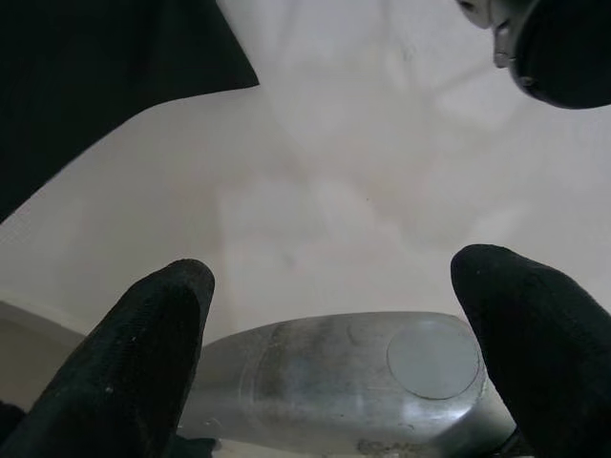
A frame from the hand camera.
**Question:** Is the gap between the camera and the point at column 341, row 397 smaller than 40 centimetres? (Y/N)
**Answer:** Y

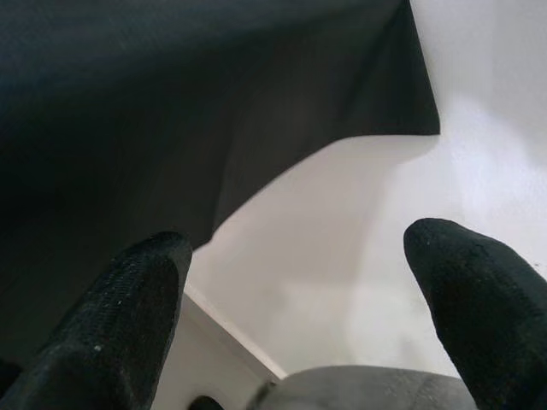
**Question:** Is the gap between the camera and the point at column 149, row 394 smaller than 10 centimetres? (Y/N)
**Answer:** Y

